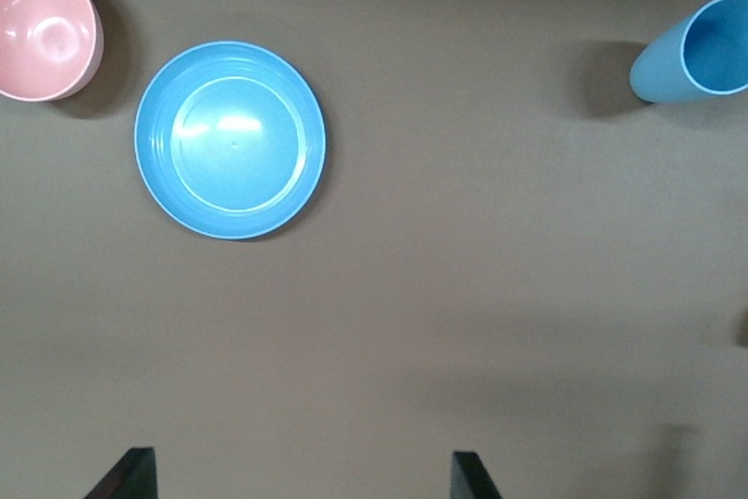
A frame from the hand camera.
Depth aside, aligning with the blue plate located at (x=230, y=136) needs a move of 4.1 in to the left and 6.6 in up.
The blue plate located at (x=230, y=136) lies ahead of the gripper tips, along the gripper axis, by 15.3 in.
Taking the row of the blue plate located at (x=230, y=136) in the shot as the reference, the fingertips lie below it.
